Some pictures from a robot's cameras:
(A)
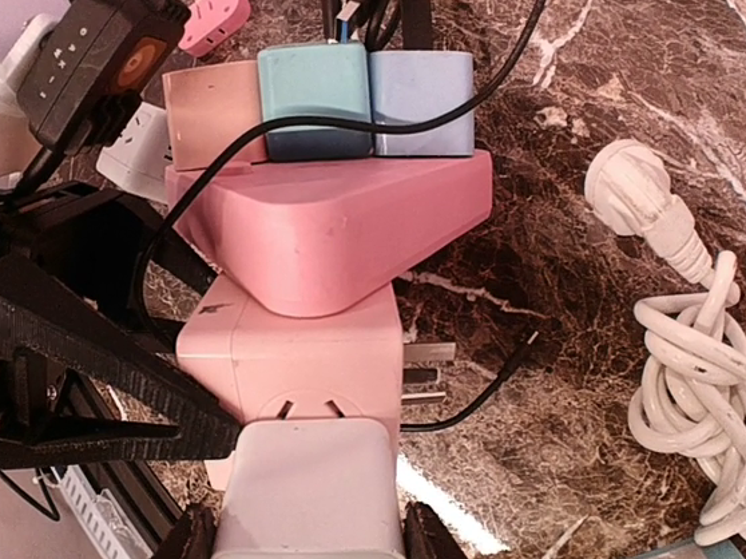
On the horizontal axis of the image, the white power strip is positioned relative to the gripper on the left.
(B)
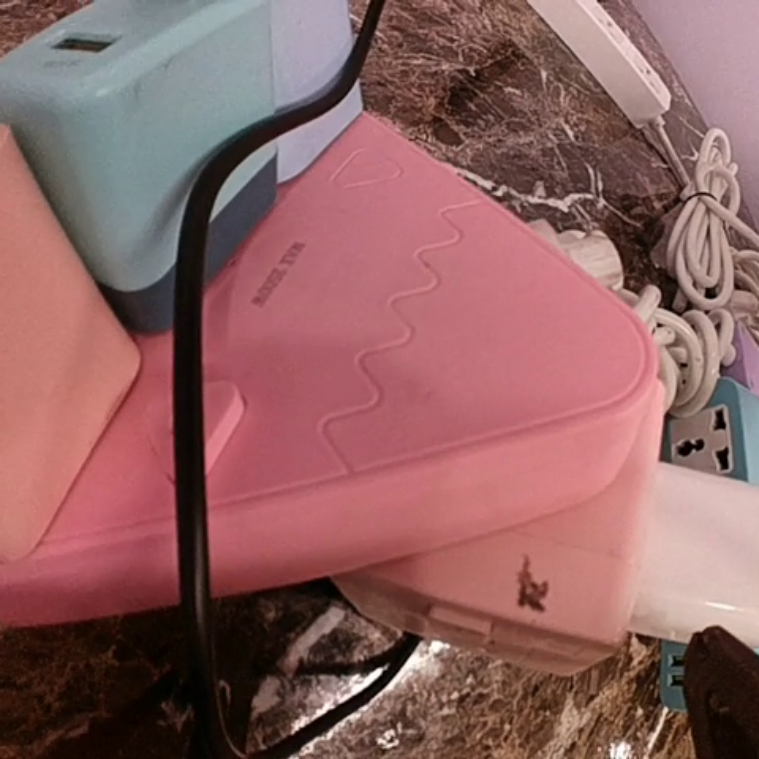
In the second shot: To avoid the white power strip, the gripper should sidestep left.
